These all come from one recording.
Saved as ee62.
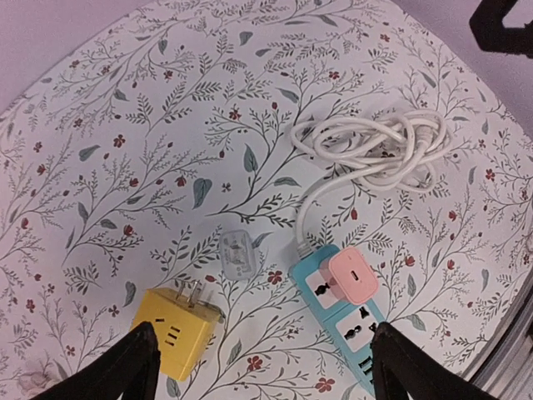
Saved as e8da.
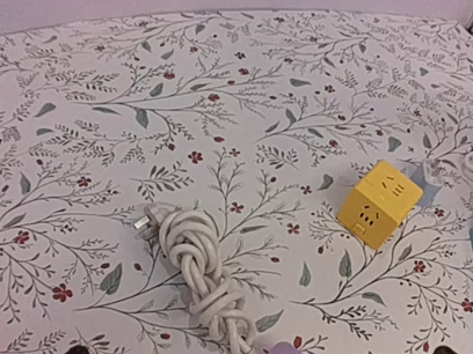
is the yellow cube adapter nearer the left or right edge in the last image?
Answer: Right.
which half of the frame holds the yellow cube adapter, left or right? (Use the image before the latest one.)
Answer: Left.
